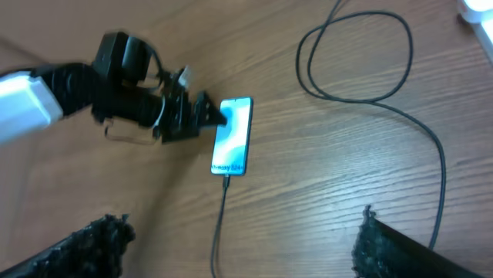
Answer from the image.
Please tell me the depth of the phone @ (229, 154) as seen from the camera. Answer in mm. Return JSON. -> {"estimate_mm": 487}
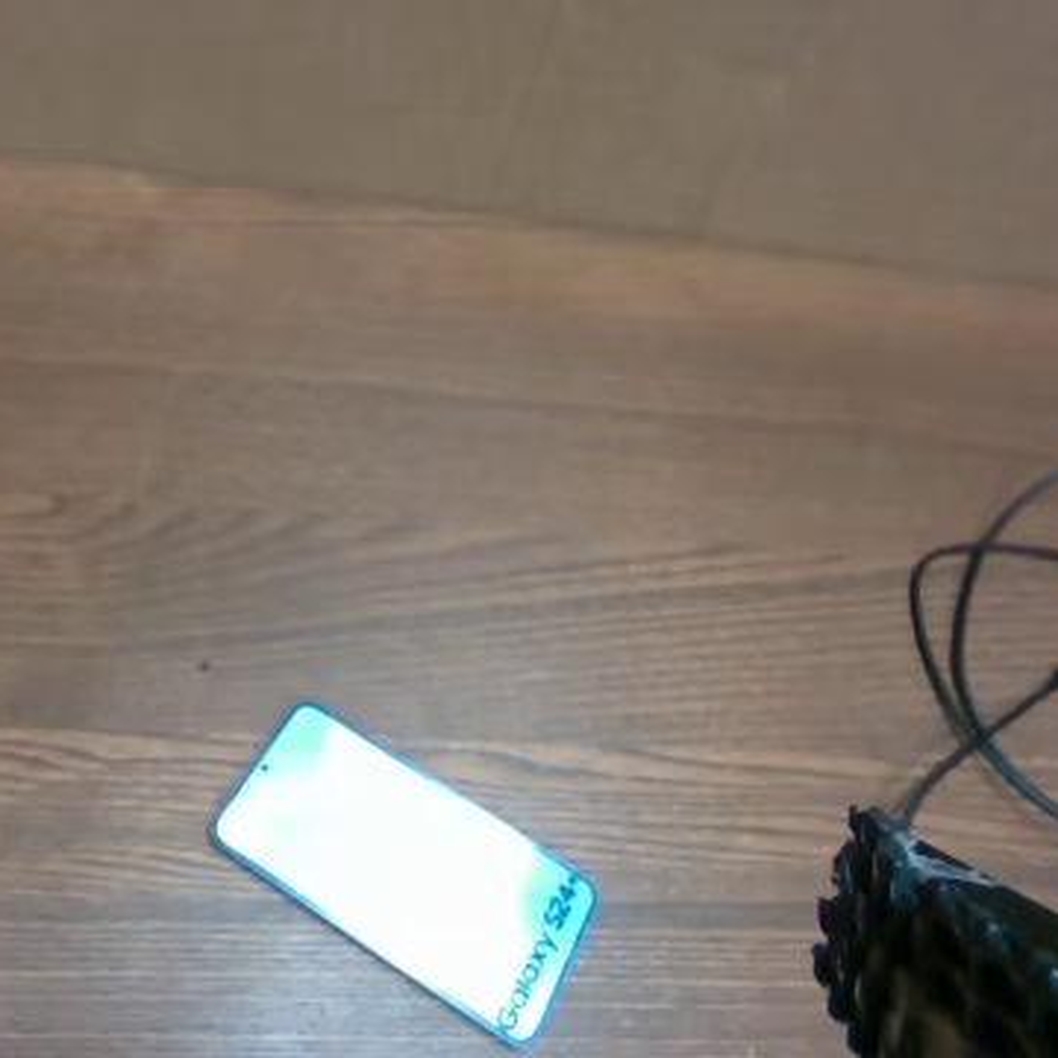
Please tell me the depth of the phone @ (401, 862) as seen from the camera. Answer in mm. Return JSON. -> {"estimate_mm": 407}
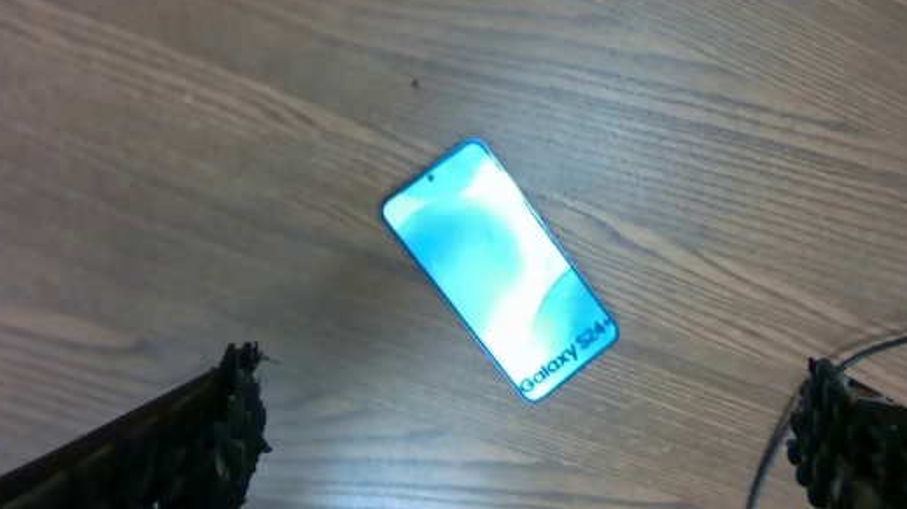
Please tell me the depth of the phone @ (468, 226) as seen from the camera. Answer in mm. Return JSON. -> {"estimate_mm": 346}
